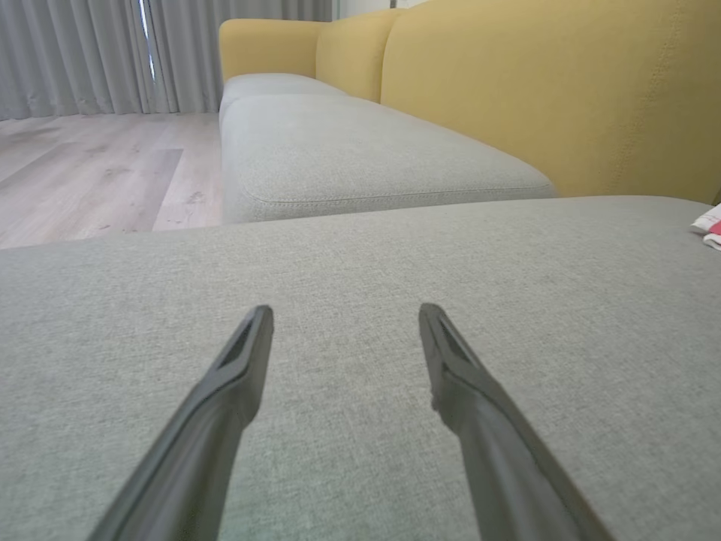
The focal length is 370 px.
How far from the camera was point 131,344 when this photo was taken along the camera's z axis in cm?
17.1

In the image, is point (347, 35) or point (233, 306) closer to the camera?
point (233, 306)

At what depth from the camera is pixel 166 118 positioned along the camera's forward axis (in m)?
2.906

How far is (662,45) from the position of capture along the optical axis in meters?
0.540

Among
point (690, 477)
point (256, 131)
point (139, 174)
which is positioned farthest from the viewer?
point (139, 174)

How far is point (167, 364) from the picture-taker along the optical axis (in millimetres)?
161

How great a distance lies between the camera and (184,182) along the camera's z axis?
156.4 centimetres

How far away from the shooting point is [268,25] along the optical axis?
7.767 ft

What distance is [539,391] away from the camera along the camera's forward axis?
0.161 metres

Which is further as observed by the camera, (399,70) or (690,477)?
(399,70)

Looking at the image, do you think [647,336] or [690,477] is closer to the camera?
[690,477]

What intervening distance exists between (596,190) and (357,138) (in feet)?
1.417

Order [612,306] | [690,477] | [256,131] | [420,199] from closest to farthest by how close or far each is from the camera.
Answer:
[690,477] → [612,306] → [420,199] → [256,131]

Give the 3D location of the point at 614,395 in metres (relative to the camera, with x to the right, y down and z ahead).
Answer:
(0.113, 0.056, 0.162)

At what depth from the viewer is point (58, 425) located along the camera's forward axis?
5.16 inches

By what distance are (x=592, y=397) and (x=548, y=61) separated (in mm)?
756

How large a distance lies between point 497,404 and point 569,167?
74.0 cm

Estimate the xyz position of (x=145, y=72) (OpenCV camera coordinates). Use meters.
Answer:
(-1.776, -1.640, 2.966)

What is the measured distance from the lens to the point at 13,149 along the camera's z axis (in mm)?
1980

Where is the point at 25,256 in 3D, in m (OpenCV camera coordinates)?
(-0.245, -0.011, 0.251)

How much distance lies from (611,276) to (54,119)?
374.9cm

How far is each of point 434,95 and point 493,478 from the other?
1206 mm

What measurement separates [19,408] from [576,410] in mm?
230
